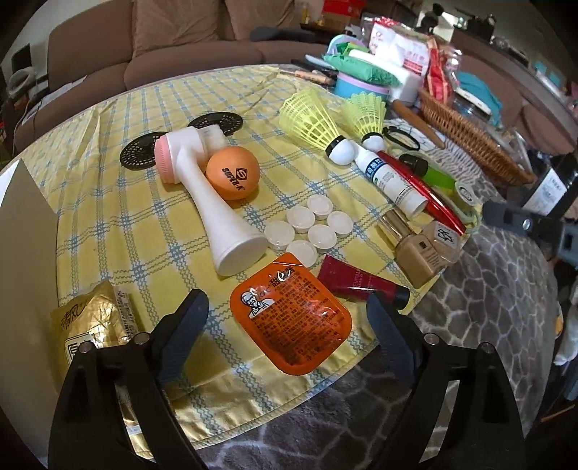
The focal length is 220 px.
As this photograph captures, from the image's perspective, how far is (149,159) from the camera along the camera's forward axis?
0.18m

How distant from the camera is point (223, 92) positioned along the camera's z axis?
29.8cm

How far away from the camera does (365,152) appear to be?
0.20 m

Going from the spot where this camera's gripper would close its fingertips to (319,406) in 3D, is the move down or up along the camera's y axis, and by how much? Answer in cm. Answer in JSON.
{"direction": "down", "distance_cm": 5.3}

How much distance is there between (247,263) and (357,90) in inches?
14.64

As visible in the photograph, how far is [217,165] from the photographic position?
0.13m

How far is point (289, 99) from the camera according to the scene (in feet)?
0.59

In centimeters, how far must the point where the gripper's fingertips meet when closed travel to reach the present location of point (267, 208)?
6.2

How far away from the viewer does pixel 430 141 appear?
308 millimetres

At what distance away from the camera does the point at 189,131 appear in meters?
0.15

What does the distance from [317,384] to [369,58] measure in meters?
0.56

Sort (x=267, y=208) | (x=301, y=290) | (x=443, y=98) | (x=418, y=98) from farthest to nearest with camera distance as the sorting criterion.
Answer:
(x=418, y=98) > (x=443, y=98) > (x=267, y=208) > (x=301, y=290)

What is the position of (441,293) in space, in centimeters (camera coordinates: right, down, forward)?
(11.6, 4.5, 13.4)

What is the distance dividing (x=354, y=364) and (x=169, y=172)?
0.572 feet

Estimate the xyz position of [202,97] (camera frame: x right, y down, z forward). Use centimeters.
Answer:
(-13.1, -21.2, 28.3)

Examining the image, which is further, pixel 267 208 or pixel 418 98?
pixel 418 98

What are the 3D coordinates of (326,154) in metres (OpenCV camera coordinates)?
(0.038, -0.075, 0.202)

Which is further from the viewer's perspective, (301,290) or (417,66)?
(417,66)

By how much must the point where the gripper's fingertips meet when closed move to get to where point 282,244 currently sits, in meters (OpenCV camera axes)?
(-0.002, -0.027, 0.006)

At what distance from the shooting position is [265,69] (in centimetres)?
40.9

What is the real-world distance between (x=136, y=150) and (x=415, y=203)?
10.70 inches

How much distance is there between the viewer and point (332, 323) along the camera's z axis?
0.312 ft

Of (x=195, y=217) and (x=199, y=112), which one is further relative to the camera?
(x=199, y=112)

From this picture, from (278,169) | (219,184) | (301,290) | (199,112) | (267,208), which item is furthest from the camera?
(199,112)

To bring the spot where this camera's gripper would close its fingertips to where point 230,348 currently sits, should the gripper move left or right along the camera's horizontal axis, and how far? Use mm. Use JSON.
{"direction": "left", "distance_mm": 28}

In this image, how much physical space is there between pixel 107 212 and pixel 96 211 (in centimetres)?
1.4

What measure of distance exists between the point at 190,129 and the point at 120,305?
5.24 inches
